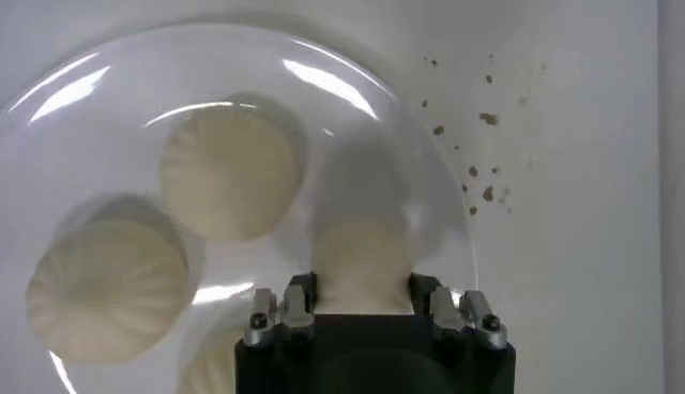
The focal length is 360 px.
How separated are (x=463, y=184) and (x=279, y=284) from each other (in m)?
0.14

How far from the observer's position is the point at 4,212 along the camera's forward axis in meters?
0.20

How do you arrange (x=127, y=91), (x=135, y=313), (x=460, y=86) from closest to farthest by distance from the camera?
1. (x=135, y=313)
2. (x=127, y=91)
3. (x=460, y=86)

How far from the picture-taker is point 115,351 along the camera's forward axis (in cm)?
18.6

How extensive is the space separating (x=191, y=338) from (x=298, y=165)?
0.417 feet

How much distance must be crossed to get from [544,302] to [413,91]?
0.587 ft

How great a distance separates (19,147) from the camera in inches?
7.78

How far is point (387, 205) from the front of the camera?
23.8 centimetres

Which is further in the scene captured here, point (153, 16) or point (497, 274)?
point (497, 274)

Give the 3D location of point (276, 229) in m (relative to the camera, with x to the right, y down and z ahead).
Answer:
(-0.045, 0.018, 0.228)

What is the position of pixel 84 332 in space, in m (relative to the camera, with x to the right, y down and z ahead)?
(-0.134, 0.067, 0.180)

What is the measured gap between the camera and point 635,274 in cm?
26.9

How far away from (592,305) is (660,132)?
14.4 cm

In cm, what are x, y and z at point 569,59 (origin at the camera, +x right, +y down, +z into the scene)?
(16.6, -10.5, 26.1)

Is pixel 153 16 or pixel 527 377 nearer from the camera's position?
pixel 153 16

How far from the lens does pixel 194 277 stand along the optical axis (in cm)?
22.0

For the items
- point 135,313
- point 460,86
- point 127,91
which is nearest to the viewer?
point 135,313

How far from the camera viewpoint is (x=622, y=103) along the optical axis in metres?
0.27

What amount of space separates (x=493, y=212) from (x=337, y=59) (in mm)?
150

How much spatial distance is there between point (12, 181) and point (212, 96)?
4.72 inches

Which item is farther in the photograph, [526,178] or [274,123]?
[526,178]

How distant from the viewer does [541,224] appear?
0.26 m

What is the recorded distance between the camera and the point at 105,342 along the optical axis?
7.22 inches
